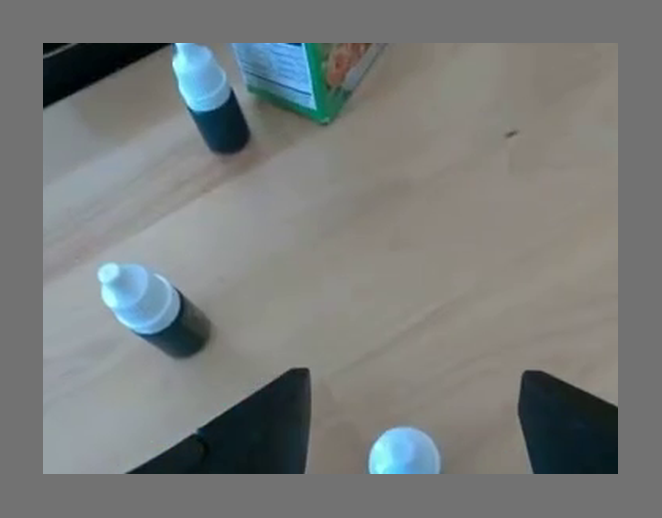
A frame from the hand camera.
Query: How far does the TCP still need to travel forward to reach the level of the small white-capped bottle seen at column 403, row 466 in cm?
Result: 2.1 cm
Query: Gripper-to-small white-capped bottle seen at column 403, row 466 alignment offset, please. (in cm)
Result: left 0.2 cm; down 3.6 cm
